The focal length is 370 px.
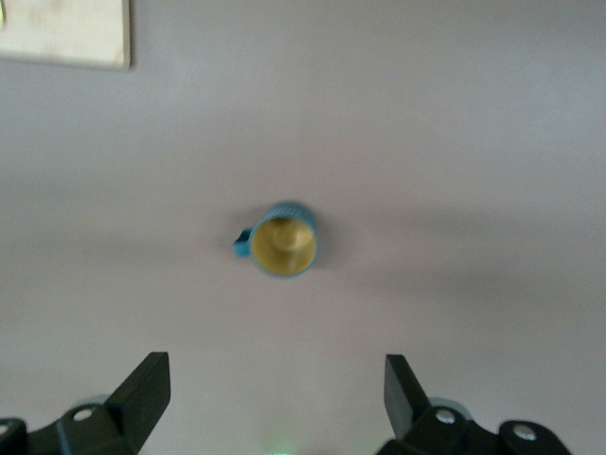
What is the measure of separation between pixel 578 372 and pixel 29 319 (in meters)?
0.881

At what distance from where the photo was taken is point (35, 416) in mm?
639

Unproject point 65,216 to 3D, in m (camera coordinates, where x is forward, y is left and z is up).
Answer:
(0.536, 0.353, 0.018)

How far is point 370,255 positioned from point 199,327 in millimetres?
291

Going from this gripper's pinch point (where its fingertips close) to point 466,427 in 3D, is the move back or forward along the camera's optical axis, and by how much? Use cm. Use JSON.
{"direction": "back", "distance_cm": 6.4}

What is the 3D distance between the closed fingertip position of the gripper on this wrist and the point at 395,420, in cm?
5.5

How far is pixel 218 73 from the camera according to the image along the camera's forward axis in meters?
0.475

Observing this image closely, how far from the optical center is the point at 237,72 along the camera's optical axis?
0.473 m

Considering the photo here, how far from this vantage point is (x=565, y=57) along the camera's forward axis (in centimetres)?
45.4

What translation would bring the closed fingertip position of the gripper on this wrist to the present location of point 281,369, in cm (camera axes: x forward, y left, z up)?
(43.0, 2.8, -16.8)

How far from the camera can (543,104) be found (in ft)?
1.543

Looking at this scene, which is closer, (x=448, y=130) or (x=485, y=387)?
(x=448, y=130)

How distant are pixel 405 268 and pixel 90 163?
1.562 feet

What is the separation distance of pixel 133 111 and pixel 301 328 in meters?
0.395

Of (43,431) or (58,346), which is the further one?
(58,346)

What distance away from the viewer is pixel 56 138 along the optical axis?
19.90 inches

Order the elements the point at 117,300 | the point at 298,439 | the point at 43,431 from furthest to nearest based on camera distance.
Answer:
the point at 298,439 → the point at 117,300 → the point at 43,431

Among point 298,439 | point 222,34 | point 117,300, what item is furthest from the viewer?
point 298,439

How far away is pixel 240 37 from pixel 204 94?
85 millimetres

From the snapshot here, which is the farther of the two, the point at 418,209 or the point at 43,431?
the point at 418,209

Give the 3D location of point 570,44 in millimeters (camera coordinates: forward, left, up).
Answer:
(450, -329, 229)

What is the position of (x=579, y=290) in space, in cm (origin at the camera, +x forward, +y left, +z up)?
(53.8, -40.6, -9.1)

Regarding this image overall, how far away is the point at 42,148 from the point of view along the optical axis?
509mm

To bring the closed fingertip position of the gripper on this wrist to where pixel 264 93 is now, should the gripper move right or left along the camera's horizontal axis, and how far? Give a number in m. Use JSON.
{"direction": "left", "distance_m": 0.043}

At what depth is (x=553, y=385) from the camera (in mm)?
584

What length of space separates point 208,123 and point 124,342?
378 mm

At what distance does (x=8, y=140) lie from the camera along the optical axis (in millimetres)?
509
